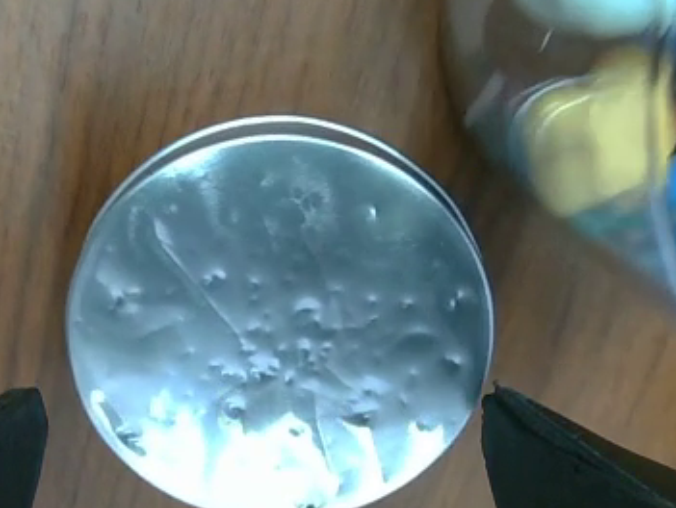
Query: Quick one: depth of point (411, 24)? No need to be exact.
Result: ~14 cm.
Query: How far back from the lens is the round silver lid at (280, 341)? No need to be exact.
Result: ~15 cm.
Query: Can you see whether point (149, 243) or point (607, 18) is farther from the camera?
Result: Point (149, 243).
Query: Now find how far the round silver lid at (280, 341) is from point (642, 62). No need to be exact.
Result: ~8 cm.
